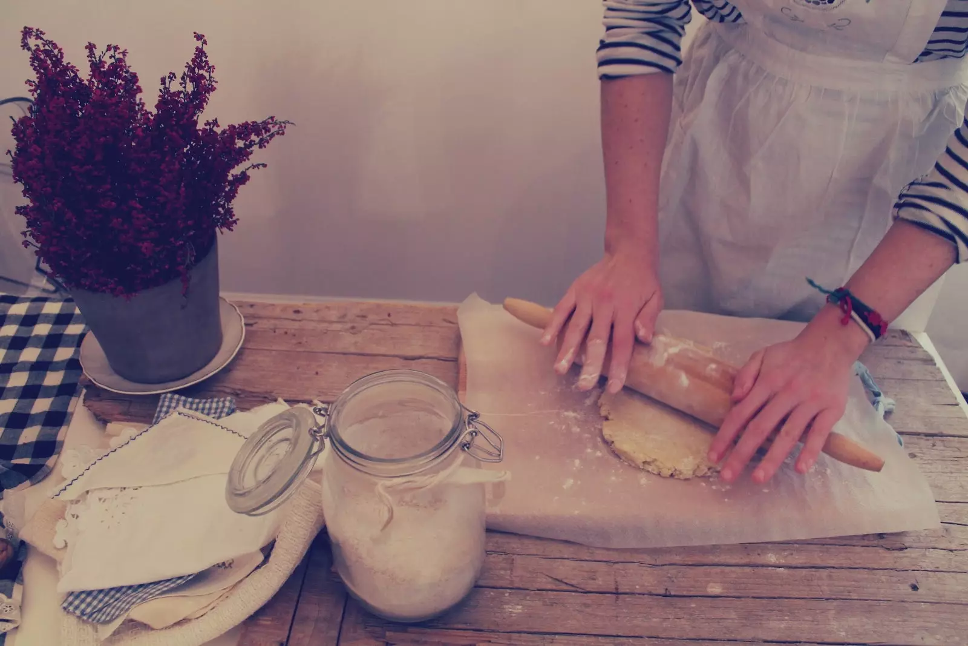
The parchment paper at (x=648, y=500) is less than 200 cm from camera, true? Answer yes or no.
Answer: yes
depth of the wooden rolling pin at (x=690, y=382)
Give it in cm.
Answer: 88.8 cm
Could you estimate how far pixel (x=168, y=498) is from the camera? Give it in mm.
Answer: 790 mm
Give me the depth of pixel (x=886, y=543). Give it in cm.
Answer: 81.4 cm
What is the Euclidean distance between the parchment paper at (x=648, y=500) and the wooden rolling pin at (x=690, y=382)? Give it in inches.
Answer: 5.3 in
